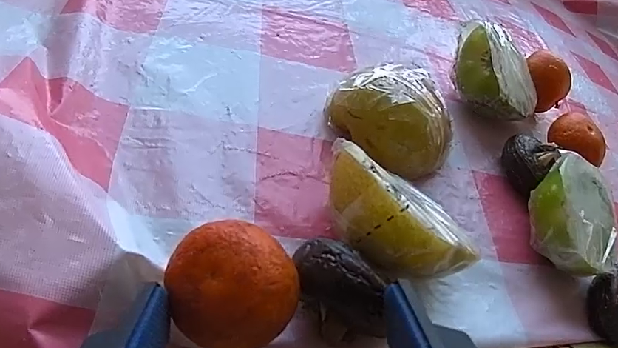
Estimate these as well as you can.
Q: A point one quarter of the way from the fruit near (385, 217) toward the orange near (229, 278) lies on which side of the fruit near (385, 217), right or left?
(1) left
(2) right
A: 1
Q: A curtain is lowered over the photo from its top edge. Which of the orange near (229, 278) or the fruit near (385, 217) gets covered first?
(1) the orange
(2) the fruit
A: 2
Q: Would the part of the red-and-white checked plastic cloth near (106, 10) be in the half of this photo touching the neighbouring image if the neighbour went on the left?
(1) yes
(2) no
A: 1
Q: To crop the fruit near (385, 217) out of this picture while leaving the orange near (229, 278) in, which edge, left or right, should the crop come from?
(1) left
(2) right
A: 2
